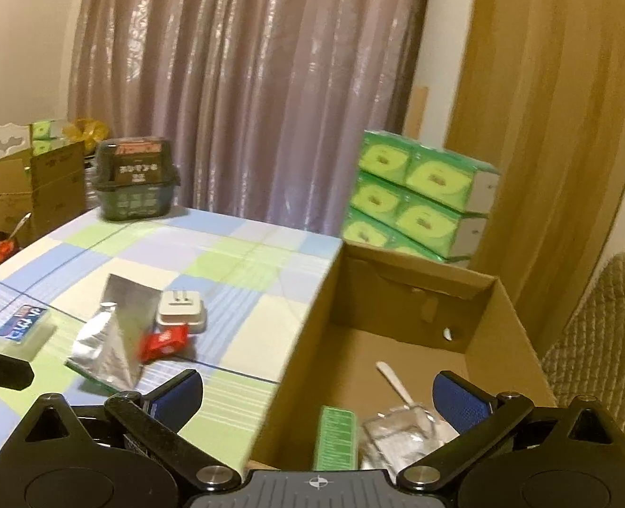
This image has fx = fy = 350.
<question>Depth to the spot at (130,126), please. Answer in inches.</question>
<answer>61.1 in from the camera.</answer>
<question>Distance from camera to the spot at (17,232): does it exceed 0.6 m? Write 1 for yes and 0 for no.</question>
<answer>1</answer>
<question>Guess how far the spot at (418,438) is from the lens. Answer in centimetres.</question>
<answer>Roughly 26.4 cm from the viewpoint.</answer>
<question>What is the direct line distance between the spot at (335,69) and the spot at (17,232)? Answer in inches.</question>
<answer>Approximately 55.9 in.</answer>
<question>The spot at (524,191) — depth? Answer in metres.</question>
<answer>The depth is 0.673 m.</answer>
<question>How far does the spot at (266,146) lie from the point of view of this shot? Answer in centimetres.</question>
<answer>Maybe 156.7 cm.</answer>
